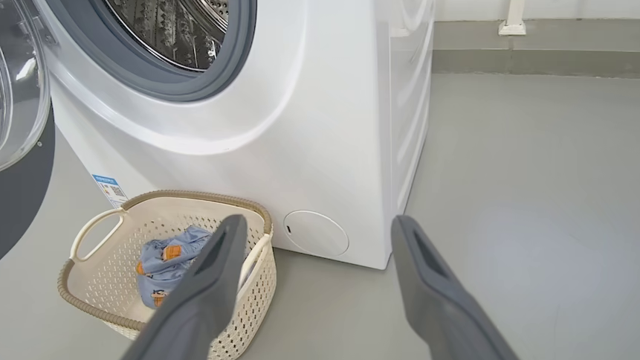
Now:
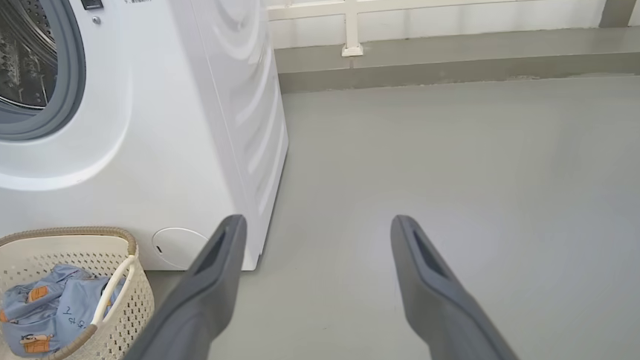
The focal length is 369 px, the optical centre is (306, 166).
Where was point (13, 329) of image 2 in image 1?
[147, 282]
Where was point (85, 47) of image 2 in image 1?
[258, 6]
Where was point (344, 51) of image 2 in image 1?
[502, 29]
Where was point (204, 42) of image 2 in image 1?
[390, 6]
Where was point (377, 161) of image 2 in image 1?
[539, 165]
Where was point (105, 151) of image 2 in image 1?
[258, 122]
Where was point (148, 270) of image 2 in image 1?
[276, 248]
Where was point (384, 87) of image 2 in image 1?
[545, 76]
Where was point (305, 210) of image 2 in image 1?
[447, 211]
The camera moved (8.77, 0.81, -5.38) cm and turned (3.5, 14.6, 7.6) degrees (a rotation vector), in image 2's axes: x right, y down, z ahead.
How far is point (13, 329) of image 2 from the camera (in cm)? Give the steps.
In image 1: (147, 282)
Lens distortion: too large to triangulate
Depth ~ 51.4 cm
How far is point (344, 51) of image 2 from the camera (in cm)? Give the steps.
In image 1: (502, 29)
Lens distortion: small
Corrected for the turn = (502, 29) rotated by (-3.5, -14.6, -7.6) degrees = (376, 49)
Shift in x = 376 - 344 = 32 px
Pixels from centre = 376 - 306 = 70 px
Depth = (focal length * move right - pixels from centre * move ahead) / shift = (369 * 8.77 - 70 * (-5.38)) / 32 = (3236.13 - (-376.6)) / 32 = 3612.73 / 32 = 112.9 cm
